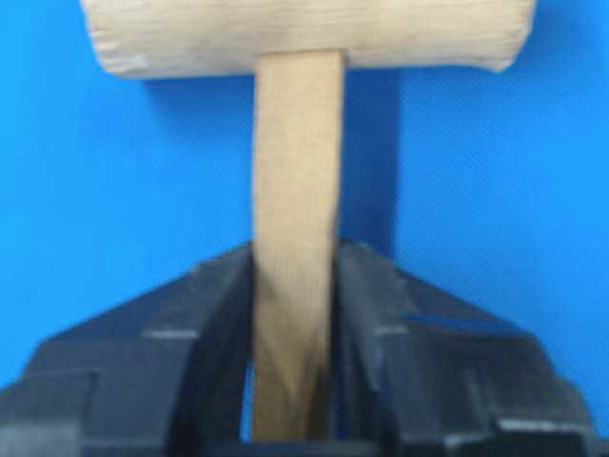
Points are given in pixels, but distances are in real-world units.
What distance is there between the spot at pixel 330,213 and the spot at pixel 524,186? No need to be exact.
4 cm
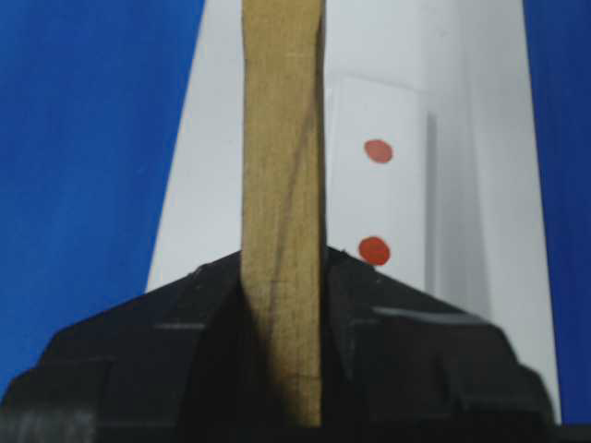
What distance is there between the spot at pixel 155,391 and the spot at pixel 34,239? No need to be exact.
27 cm
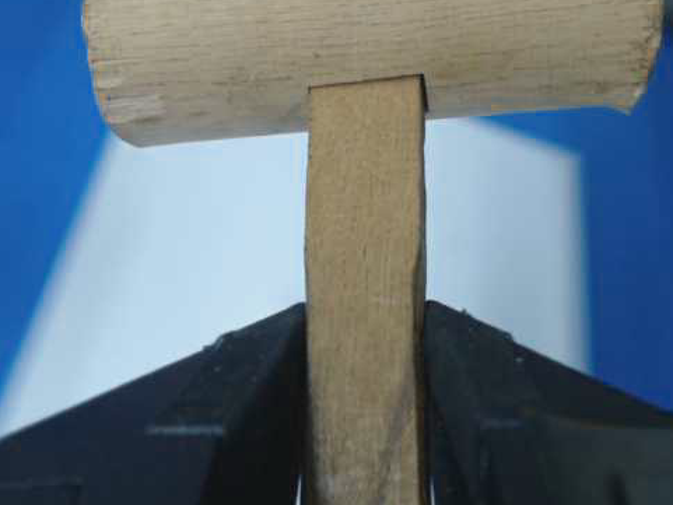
What distance is there between the spot at pixel 202,59 and the spot at pixel 81,256? No need to be exact.
23 cm
